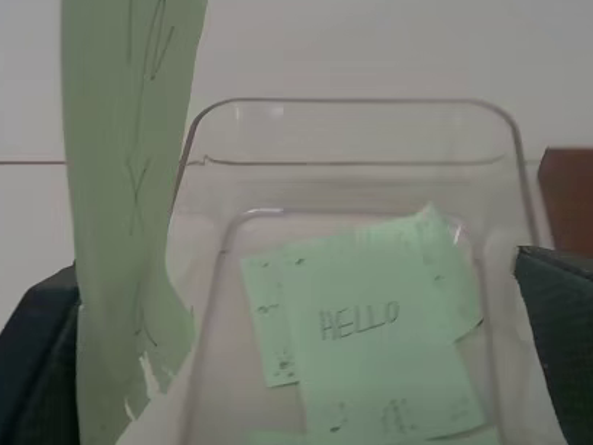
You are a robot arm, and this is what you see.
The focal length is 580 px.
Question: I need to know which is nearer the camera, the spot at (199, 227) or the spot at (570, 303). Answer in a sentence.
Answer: Comparing the spot at (199, 227) with the spot at (570, 303), the nearer to the camera is the spot at (570, 303).

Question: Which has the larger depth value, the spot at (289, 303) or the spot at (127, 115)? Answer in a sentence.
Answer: Comparing the spot at (127, 115) and the spot at (289, 303), the more distant object is the spot at (289, 303).

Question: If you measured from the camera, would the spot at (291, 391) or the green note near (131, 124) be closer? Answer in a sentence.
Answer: For the spot at (291, 391) versus the green note near (131, 124), closer to the camera is the green note near (131, 124).

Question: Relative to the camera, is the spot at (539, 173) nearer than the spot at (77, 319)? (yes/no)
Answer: No

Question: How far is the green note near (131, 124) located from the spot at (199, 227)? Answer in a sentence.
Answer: distance from the green note near (131, 124) to the spot at (199, 227) is roughly 14.2 centimetres

